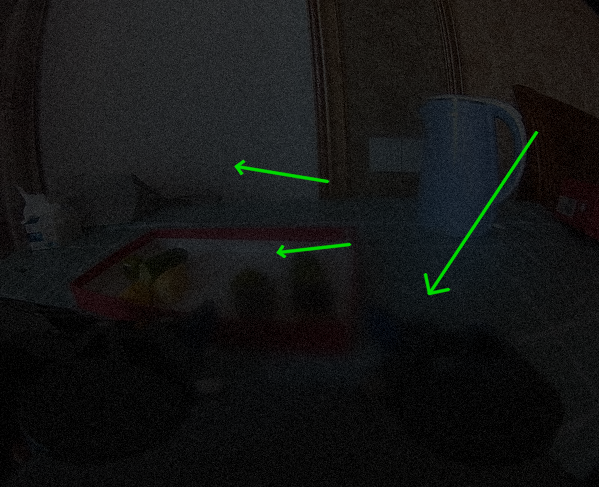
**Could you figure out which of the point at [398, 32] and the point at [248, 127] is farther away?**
The point at [248, 127]

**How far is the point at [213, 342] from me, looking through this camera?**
22.0 centimeters

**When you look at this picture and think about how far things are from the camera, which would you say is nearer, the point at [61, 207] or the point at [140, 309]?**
The point at [140, 309]

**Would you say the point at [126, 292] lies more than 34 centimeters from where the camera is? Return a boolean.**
False

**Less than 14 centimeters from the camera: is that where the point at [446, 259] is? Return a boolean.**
False

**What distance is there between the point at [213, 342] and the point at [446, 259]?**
30.4 centimeters

